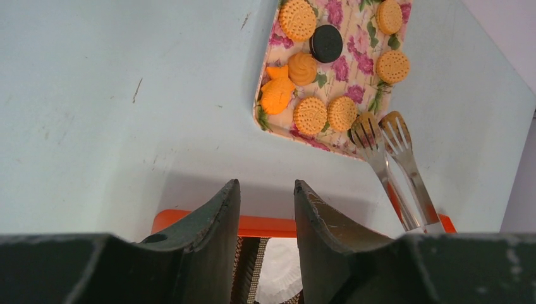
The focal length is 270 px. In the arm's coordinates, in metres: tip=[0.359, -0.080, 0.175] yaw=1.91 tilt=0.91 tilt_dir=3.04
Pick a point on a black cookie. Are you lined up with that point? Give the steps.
Black cookie: at (326, 39)
Where the gripper would land if lowered vertically: (194, 158)
Offset right in the picture ≈ 0.162 m
Offset up in the picture ≈ 0.143 m
Picture right, in the arm's axes = (cos(yaw), sin(yaw)) = (cos(1.91), sin(1.91)) = (-0.333, 0.943)
Picture up, in the arm's axes = (-sin(yaw), cos(yaw)) = (-0.943, -0.333)
Move = offset right · picture right + offset up · picture up = 0.162 · (-0.333, 0.943) + 0.143 · (-0.943, -0.333) = (-0.189, 0.105) m
New position = tip + move = (0.359, -0.080) + (-0.189, 0.105) = (0.170, 0.025) m
Length of the move = √((-0.189)² + 0.105²) = 0.216 m
Lined up (within 0.02 m)? 0.216 ≥ 0.02, so no
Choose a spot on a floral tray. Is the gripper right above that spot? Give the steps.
Floral tray: at (347, 77)
Where the gripper would land if lowered vertically: (194, 158)
Offset right in the picture ≈ 0.211 m
Offset up in the picture ≈ 0.104 m
Picture right, in the arm's axes = (cos(yaw), sin(yaw)) = (cos(1.91), sin(1.91)) = (-0.333, 0.943)
Picture up, in the arm's axes = (-sin(yaw), cos(yaw)) = (-0.943, -0.333)
Move = offset right · picture right + offset up · picture up = 0.211 · (-0.333, 0.943) + 0.104 · (-0.943, -0.333) = (-0.168, 0.164) m
New position = tip + move = (0.359, -0.080) + (-0.168, 0.164) = (0.191, 0.084) m
Length of the move = √((-0.168)² + 0.164²) = 0.235 m
Lined up (within 0.02 m)? 0.235 ≥ 0.02, so no
